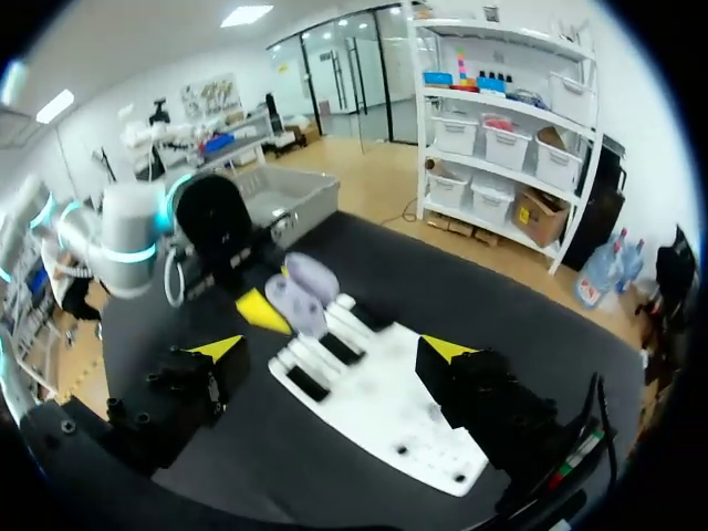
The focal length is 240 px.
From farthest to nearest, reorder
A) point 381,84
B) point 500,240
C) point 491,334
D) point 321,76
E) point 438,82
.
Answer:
point 321,76 → point 381,84 → point 500,240 → point 438,82 → point 491,334

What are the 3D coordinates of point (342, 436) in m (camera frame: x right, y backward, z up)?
(0.002, -0.206, -0.200)

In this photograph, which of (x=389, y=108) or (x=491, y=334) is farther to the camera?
(x=389, y=108)

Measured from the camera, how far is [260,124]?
3.480 meters

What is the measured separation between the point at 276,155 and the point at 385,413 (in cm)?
391.3

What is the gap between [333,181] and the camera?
0.514 m

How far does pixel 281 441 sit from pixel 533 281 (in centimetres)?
161.6

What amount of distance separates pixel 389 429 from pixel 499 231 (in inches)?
60.79

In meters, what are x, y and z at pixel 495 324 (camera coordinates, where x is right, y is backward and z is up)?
(0.224, -0.276, -0.097)

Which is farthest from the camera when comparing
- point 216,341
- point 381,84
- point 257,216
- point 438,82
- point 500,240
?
point 381,84

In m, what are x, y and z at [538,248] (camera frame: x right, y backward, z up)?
(1.306, -1.137, 0.063)

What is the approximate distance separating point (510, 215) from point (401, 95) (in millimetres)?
2568

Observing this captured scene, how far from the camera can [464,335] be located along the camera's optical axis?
0.908ft

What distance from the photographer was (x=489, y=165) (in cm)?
111.4

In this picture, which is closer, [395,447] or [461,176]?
[395,447]

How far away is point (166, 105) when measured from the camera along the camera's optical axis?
2428mm

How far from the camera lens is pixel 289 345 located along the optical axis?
29.7 centimetres

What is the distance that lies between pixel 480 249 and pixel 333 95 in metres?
3.567

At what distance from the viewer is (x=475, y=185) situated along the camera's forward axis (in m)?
1.303

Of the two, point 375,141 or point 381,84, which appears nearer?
point 381,84

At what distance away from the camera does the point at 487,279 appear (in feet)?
1.104

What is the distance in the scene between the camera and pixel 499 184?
50.12 inches

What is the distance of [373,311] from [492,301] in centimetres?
19.5
